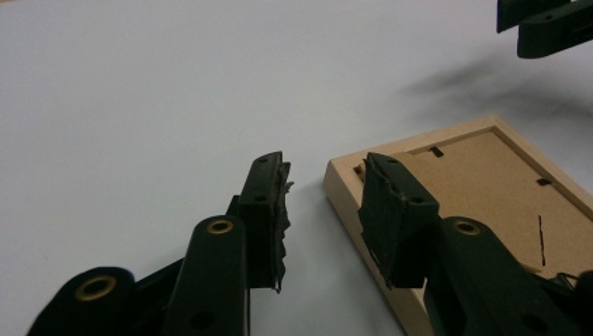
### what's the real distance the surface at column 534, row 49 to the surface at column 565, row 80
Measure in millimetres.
It's about 155mm.

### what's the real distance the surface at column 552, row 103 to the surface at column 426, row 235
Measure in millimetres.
It's about 275mm.

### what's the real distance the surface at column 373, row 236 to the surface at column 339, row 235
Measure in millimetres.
It's about 74mm.

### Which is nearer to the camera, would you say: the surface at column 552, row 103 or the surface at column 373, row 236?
The surface at column 373, row 236 is nearer.

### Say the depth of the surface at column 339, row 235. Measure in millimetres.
Estimated at 162mm.

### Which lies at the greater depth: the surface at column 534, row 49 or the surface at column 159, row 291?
The surface at column 534, row 49 is the more distant one.

